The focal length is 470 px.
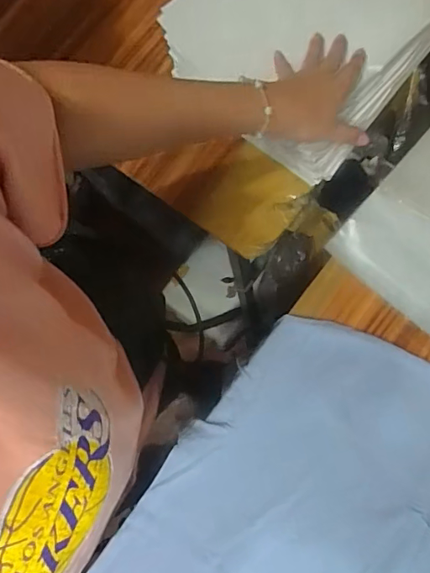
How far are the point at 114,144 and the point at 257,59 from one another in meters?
0.24

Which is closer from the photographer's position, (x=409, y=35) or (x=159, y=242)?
(x=409, y=35)

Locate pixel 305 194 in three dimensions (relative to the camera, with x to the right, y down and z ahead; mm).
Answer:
(105, -101, 537)

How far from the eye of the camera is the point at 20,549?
196 mm

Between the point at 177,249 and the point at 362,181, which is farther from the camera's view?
the point at 177,249

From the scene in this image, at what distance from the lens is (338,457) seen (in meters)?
0.45

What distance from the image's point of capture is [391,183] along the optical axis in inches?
20.46

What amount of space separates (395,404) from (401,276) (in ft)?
0.46

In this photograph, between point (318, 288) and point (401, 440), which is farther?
point (318, 288)

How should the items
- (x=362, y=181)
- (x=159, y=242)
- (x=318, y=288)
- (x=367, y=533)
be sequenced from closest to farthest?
(x=367, y=533), (x=318, y=288), (x=362, y=181), (x=159, y=242)

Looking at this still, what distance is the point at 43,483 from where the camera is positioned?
196mm

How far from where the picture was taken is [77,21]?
67.4 centimetres

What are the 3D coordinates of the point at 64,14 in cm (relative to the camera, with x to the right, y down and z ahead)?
(-18.4, -34.1, 66.8)

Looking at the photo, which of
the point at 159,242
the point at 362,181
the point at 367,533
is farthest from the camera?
the point at 159,242

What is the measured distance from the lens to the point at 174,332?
136.8 cm

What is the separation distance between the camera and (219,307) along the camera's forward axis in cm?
134.5

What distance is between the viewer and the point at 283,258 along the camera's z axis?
0.69 meters

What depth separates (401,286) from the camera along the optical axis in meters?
0.50

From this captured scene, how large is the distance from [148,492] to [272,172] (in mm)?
369

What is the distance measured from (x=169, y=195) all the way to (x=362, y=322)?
0.26m

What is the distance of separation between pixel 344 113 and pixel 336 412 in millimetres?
315

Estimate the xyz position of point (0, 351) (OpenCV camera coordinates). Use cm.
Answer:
(-7.2, 2.3, 17.2)

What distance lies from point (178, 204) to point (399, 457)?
36.3 centimetres
